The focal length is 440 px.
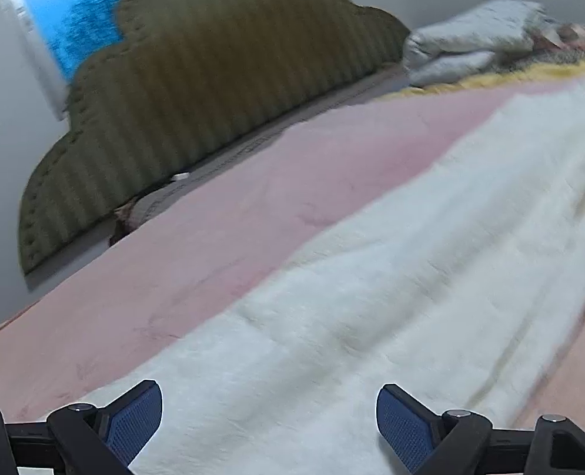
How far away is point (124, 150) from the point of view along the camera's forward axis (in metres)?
1.41

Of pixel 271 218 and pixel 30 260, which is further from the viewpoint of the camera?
pixel 30 260

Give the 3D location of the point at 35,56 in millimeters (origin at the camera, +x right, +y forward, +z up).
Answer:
(-896, 1271, 670)

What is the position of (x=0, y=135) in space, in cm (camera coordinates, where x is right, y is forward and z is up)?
(-97.6, 121.8, 37.3)

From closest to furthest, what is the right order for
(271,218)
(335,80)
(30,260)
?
(271,218) < (30,260) < (335,80)

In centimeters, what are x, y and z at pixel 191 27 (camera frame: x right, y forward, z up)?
(-36.9, 150.0, 80.3)

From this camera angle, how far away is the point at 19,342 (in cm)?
49.5

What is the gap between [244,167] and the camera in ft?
2.65

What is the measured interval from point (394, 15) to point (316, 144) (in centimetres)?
175.5

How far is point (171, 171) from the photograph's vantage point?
59.24 inches

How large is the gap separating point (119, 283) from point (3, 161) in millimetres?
1085

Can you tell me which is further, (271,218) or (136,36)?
(136,36)

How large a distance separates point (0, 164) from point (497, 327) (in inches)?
59.92

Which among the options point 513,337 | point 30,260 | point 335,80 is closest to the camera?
point 513,337

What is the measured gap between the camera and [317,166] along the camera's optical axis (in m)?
0.59

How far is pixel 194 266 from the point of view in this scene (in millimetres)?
448

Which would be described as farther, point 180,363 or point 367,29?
point 367,29

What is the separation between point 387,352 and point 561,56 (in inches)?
33.93

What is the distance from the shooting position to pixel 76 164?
1330 mm

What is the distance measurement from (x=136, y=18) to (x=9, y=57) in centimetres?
48.2

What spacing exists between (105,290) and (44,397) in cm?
20.2

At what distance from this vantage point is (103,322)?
16.65 inches

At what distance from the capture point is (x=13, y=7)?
1.20 m
